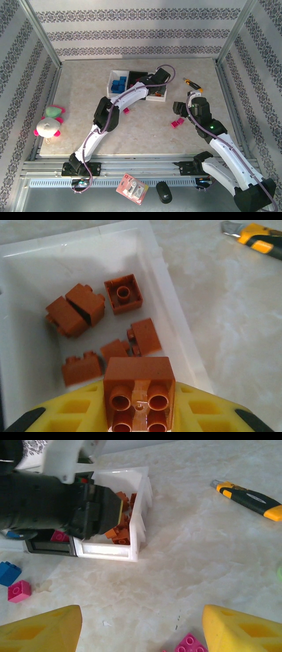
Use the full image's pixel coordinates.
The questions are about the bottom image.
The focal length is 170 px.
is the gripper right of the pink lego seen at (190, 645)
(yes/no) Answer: No.
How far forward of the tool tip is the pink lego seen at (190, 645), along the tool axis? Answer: Still 7.7cm.
